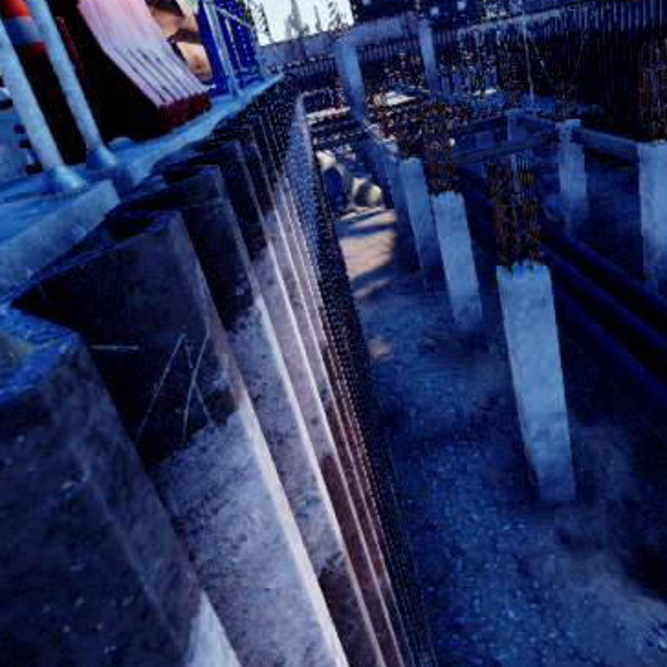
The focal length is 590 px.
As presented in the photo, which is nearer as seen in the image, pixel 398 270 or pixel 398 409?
pixel 398 409

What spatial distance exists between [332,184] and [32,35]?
88.7ft

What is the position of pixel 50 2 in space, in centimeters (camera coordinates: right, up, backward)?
(-120, 143, -256)

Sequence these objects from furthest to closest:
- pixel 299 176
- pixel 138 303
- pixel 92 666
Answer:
1. pixel 299 176
2. pixel 138 303
3. pixel 92 666

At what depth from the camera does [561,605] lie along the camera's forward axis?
827 centimetres

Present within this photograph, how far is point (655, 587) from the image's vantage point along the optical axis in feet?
29.5

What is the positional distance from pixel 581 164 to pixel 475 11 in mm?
52962

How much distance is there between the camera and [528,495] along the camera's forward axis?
10109mm

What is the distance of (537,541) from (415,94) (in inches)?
1437

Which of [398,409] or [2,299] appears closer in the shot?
[2,299]

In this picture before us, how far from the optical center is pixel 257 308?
1567 mm

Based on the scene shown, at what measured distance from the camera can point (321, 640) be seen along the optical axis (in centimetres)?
138

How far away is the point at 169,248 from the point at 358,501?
240cm

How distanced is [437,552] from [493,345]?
7126 millimetres

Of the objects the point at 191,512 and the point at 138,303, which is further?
the point at 191,512

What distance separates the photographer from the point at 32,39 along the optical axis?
226 centimetres

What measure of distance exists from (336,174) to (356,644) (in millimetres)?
29926

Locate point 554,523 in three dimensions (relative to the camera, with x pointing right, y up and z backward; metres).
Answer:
(3.65, -3.07, -9.49)

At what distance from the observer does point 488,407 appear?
1247cm

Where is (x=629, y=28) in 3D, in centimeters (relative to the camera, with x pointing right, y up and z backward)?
(1053, 1087, -1916)

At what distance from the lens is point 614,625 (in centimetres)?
778

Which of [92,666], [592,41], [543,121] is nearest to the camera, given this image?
[92,666]

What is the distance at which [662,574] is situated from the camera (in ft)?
30.1
